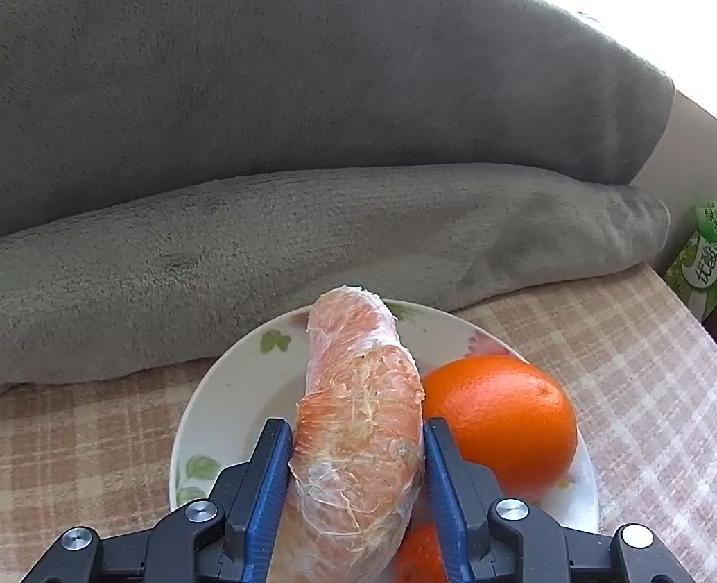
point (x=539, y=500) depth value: 16.3 cm.
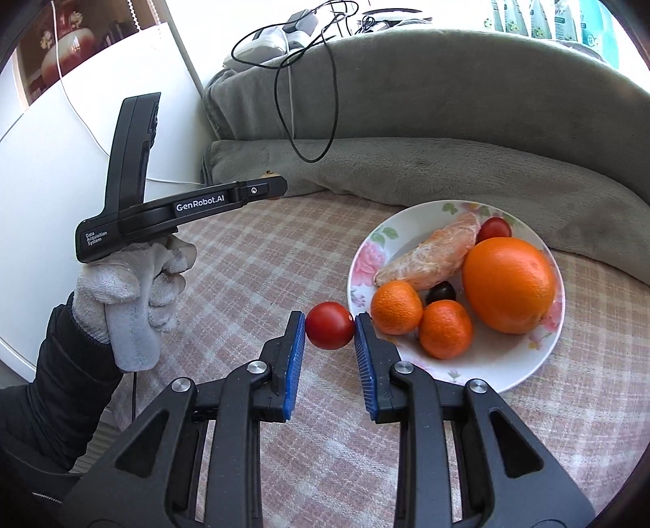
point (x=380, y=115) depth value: 25.4 cm.
